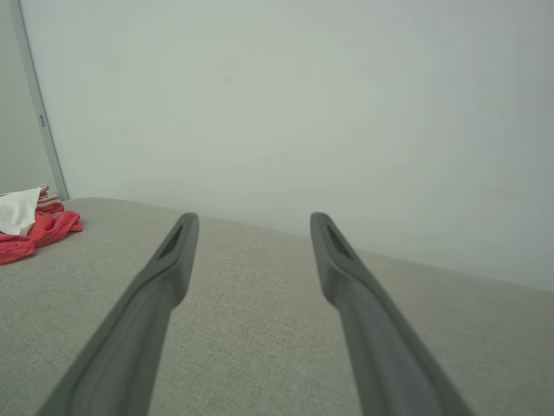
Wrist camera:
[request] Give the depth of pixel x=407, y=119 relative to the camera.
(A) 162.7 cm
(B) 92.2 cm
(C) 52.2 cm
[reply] C
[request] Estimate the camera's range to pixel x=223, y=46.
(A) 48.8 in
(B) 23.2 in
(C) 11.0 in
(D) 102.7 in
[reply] B
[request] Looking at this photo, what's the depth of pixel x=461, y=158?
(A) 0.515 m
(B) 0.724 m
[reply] A
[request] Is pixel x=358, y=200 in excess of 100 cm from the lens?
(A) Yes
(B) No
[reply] B
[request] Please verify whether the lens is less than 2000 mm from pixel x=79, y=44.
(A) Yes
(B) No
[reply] A
